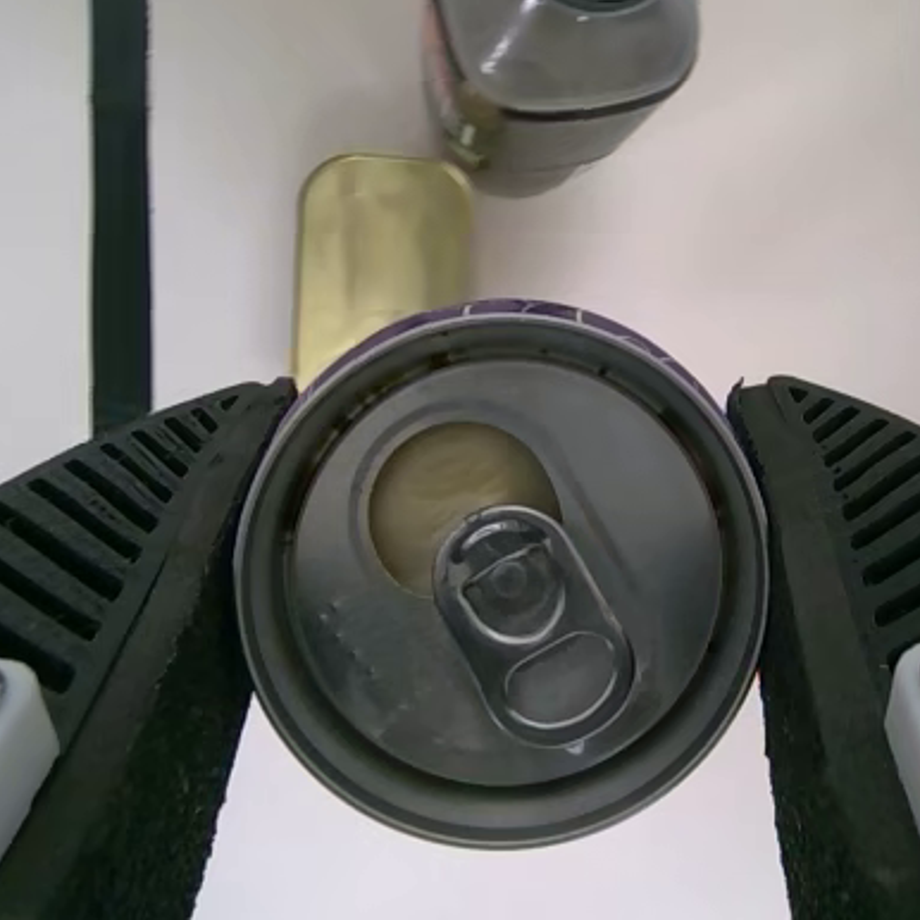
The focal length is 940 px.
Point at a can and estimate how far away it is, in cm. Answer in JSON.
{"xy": [501, 563], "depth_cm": 9.5}
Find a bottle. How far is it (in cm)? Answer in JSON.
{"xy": [561, 13], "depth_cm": 20.8}
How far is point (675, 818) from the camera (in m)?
0.342
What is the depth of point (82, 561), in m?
0.084
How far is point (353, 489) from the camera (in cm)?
9.8
